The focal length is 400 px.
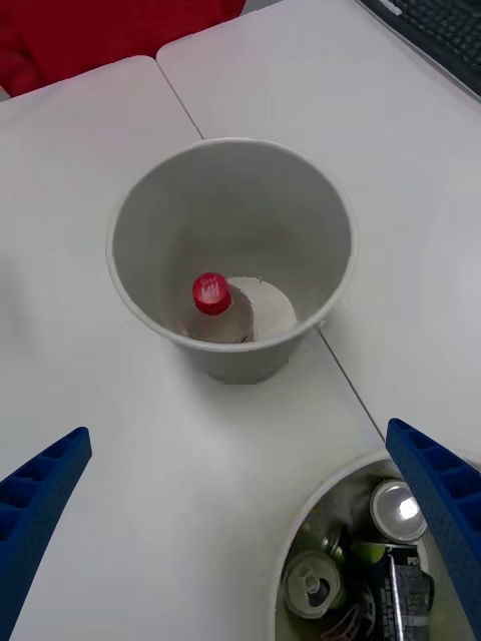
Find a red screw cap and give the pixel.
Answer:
(217, 305)

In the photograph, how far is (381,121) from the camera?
2.171 ft

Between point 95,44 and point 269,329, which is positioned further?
point 95,44

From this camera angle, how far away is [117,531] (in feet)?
1.47

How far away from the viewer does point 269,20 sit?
0.77m

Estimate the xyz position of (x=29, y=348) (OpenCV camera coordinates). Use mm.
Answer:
(-282, 33, 533)

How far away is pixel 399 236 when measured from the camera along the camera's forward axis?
57.6cm

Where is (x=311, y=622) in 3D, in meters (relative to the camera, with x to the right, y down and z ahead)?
(0.068, 0.273, 0.354)

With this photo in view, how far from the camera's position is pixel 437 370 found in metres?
0.50

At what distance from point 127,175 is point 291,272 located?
338mm

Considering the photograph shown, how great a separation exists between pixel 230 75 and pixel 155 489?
705mm

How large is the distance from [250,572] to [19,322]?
43.8 centimetres

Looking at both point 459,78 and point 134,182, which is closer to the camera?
point 134,182

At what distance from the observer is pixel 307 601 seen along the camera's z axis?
0.34 metres

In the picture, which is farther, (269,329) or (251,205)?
(269,329)

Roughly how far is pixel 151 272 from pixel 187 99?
461 mm

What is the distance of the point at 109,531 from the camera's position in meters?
0.45

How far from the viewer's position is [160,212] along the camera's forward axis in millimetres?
387
